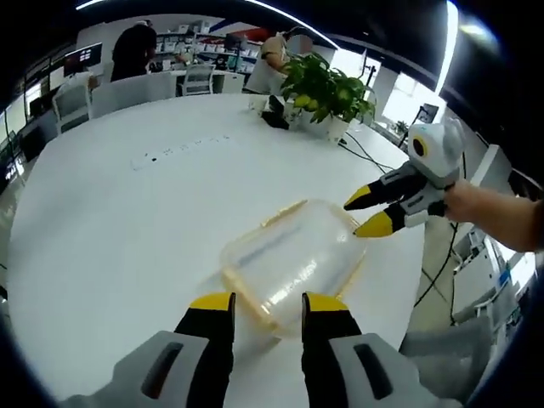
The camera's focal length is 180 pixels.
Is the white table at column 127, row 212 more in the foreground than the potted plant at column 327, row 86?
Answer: yes
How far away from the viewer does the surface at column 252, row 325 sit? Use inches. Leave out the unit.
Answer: 6.9
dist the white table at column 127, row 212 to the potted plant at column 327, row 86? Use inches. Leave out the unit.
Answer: 26.2
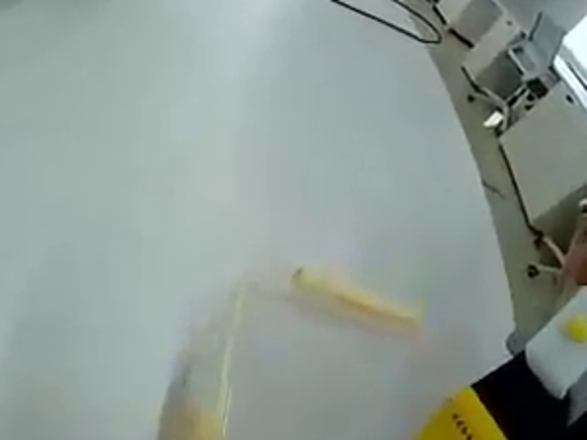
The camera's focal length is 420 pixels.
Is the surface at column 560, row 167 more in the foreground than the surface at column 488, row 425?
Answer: no
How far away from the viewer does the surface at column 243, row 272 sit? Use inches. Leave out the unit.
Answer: 9.1
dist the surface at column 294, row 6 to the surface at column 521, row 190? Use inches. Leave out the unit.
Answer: 94.9
